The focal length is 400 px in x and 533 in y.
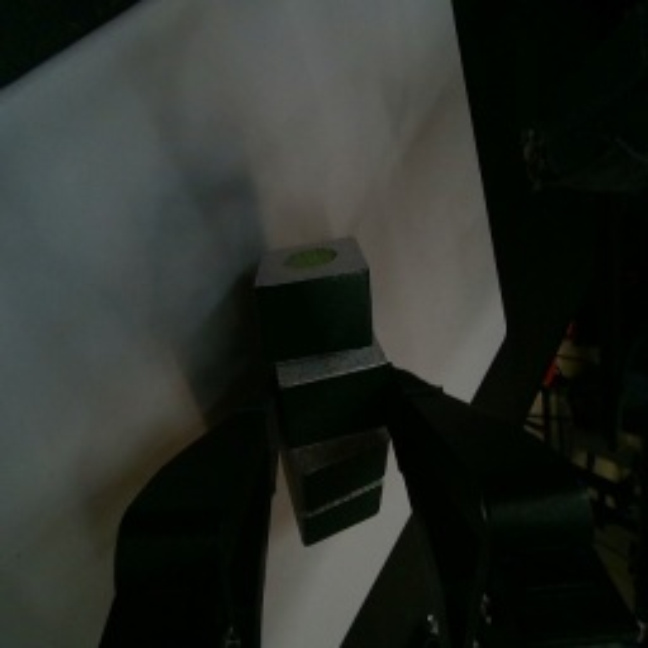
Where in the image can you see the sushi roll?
(325, 383)

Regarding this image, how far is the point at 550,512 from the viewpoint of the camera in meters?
0.071

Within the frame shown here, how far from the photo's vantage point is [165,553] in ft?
0.226

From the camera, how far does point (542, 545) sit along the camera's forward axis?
0.071 m

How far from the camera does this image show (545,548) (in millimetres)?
72

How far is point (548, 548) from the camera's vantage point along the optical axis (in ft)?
0.235

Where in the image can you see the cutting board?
(180,231)
